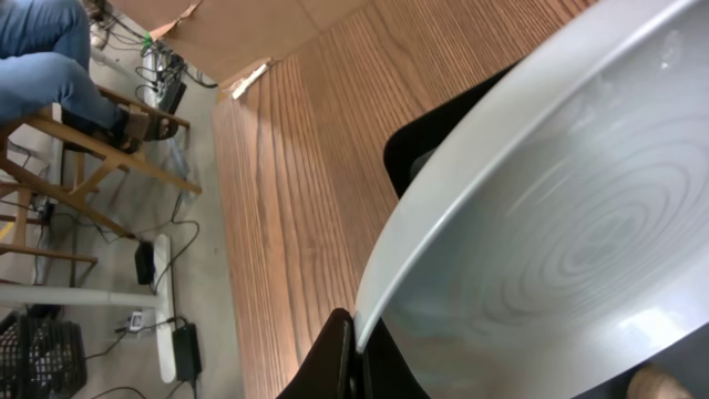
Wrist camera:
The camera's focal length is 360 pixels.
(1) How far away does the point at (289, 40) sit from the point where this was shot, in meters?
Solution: I'd say 0.439 meters.
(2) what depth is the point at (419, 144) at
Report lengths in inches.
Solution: Approximately 12.5 inches.
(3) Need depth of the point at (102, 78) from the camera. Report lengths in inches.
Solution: The camera is 91.1 inches from the point at (102, 78).
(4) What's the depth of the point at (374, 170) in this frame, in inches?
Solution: That's 13.6 inches.
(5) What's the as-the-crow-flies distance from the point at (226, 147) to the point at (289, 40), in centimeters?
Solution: 15.4 centimeters
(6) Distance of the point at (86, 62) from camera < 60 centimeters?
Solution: No
